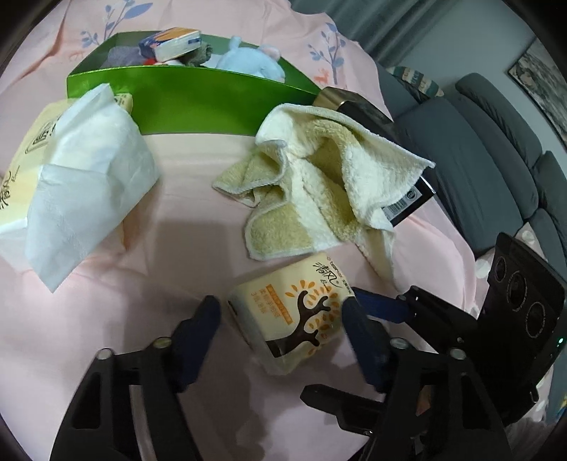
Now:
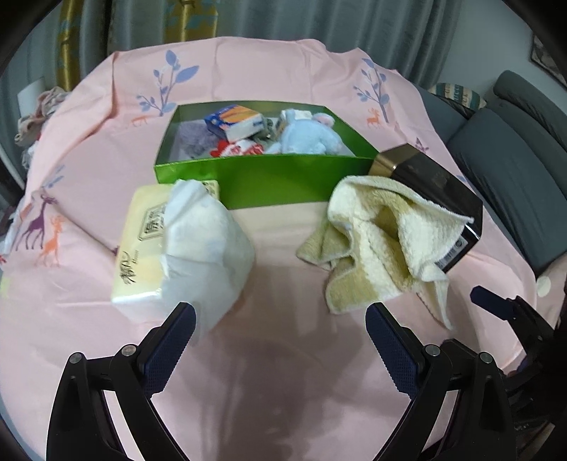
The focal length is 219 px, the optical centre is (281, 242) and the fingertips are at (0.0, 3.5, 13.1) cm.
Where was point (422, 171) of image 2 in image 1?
[373, 115]
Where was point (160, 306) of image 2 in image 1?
[26, 236]
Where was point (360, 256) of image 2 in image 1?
[291, 193]
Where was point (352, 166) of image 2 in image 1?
[291, 99]
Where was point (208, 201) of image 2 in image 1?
[113, 110]
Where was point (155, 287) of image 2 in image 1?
[25, 207]
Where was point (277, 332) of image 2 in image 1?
[177, 278]
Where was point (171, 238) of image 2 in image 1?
[59, 149]
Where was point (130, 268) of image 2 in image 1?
[7, 189]
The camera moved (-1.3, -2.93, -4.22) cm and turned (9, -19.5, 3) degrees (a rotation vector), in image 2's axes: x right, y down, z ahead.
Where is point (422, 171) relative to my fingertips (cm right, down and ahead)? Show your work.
Match in image 1: (373, 115)
Lens distortion: too large to triangulate
Depth by eye ≈ 20.3 cm
Right of the camera ≈ 16.0 cm
Down from the camera ≈ -8.0 cm
From the fingertips = (right, down, depth) − fingertips = (16.0, -8.0, 20.3) − (0.0, 3.5, 13.1) = (16.0, -11.5, 7.2) cm
Between the fingers? no
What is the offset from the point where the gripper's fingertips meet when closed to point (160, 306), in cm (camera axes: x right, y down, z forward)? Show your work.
Match in image 1: (26, 236)
Lens distortion: too large to triangulate
Depth by eye ≈ 13.3 cm
Right of the camera ≈ -8.6 cm
Down from the camera ≈ 4.6 cm
From the fingertips = (right, down, depth) − fingertips = (-8.6, 4.6, 13.3) − (0.0, 3.5, 13.1) = (-8.6, 1.1, 0.2) cm
Between the fingers? no
